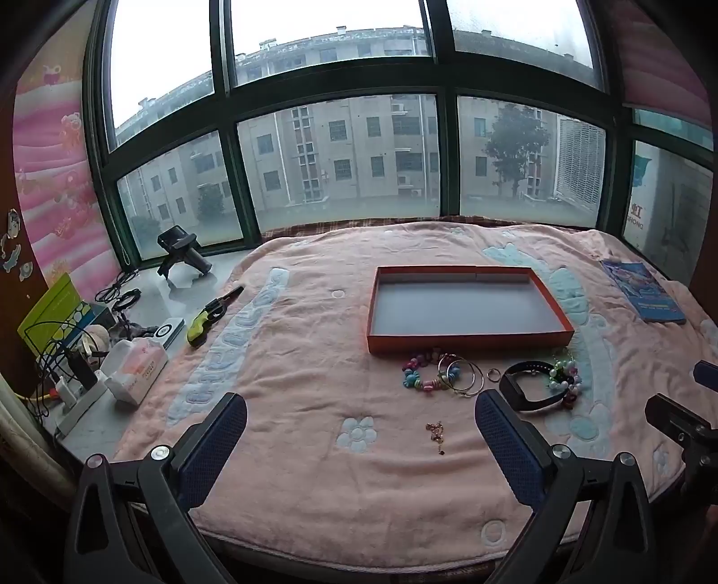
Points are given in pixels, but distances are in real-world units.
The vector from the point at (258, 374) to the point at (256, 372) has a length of 0.7 centimeters.
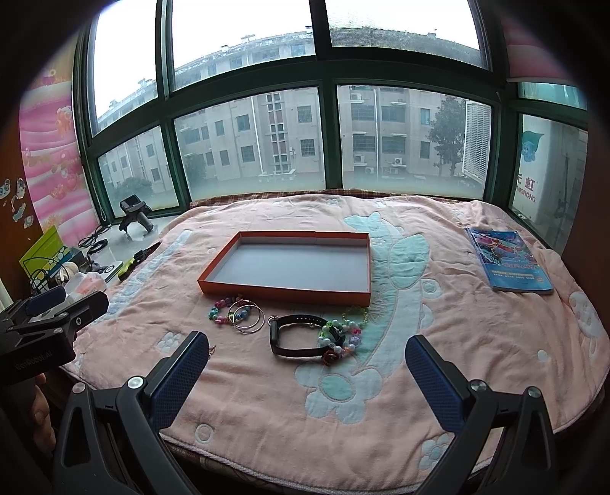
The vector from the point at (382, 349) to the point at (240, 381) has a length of 18.6 centimeters.
